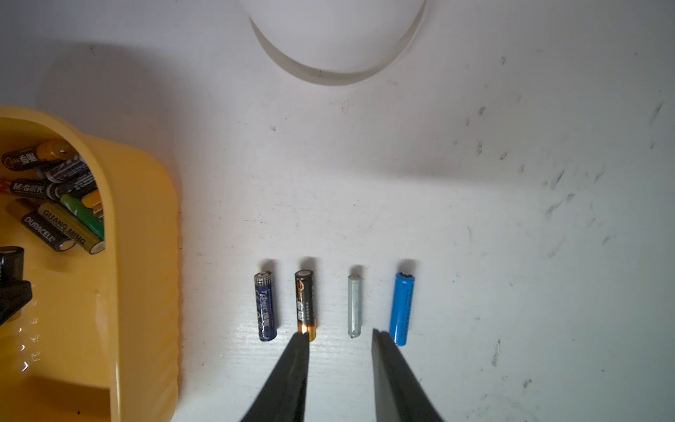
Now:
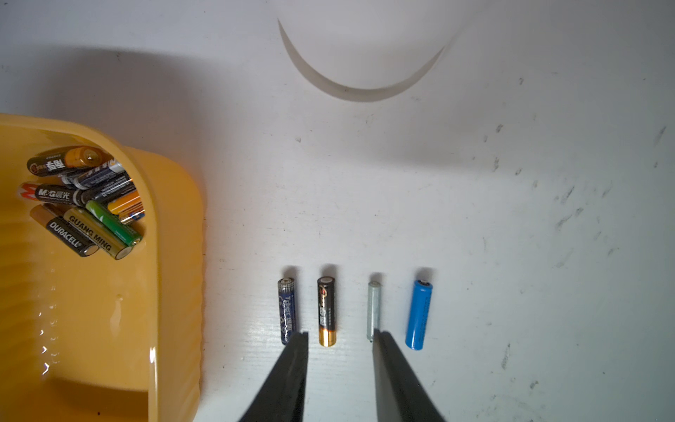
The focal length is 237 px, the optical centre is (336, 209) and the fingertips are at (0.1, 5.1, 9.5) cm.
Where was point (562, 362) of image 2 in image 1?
[557, 358]
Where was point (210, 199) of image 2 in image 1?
[185, 191]
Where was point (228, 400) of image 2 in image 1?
[208, 399]
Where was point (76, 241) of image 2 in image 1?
[51, 235]
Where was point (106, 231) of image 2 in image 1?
[80, 225]
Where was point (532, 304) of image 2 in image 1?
[523, 296]
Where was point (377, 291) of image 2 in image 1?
[356, 284]
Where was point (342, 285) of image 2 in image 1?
[322, 278]
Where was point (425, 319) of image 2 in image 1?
[407, 313]
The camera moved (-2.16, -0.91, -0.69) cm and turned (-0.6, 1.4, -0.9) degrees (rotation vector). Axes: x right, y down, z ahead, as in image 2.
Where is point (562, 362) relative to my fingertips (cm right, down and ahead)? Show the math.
In image 1: (557, 358)
Lens distortion: small
Without the rotation = (557, 358) rotated by (0.6, -1.4, 0.9) degrees = (543, 355)
Disparity in x = 543 - 562 = -19 px
Pixels from centre = 543 - 336 = 207 px
Depth = (focal length * move right - pixels from centre * move ahead) / disparity = (237 * (-2.16) - 207 * (-0.69)) / (-19) = (-511.92 - (-142.83)) / (-19) = -369.09 / (-19) = 19.4 cm
Right of the camera: about 18.6 cm
Down from the camera: about 11.7 cm
Offset = (right, down, depth) - fingertips = (18.6, 11.7, 19.4) - (0.1, 5.1, 9.5) = (18.5, 6.6, 9.9) cm
Between the fingers? no
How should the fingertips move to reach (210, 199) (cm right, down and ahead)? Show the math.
In image 1: (185, 191)
Lens distortion: small
Without the rotation = (185, 191) rotated by (0.6, -1.4, 0.9) degrees = (177, 186)
Disparity in x = 177 - 210 = -33 px
Pixels from centre = 177 - 336 = -159 px
Depth = (focal length * move right - pixels from centre * move ahead) / disparity = (237 * (-2.16) - (-159) * (-0.69)) / (-33) = (-511.92 - 109.71) / (-33) = -621.63 / (-33) = 18.8 cm
Right of the camera = (x - centre x) * depth / focal length = (210 - 336) * 18.8 / 237 = -10.0 cm
Down from the camera = (y - centre y) * depth / focal length = (199 - 209) * 18.8 / 237 = -0.8 cm
Offset = (right, down, depth) - fingertips = (-10.0, -0.8, 18.8) - (0.1, 5.1, 9.5) = (-10.1, -5.9, 9.3) cm
Between the fingers? no
